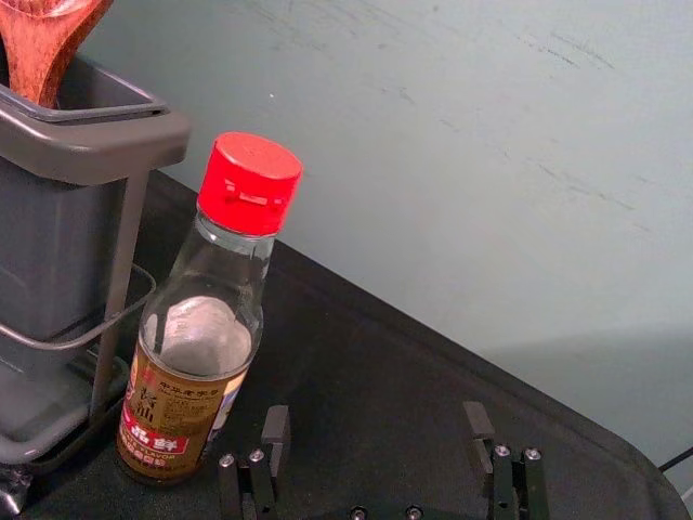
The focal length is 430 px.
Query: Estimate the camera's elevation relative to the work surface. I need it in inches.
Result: About 10.9 in
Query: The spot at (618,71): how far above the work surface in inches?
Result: About 9.3 in
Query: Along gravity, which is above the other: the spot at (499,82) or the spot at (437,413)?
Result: The spot at (499,82)
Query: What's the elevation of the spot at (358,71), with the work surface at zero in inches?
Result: About 2.1 in
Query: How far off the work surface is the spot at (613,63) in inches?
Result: About 9.4 in
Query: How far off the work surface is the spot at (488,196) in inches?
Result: About 0.8 in
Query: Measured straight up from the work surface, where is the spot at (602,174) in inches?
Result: About 5.3 in
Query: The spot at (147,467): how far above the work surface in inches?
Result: About 2.0 in
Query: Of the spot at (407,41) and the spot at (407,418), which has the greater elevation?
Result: The spot at (407,41)
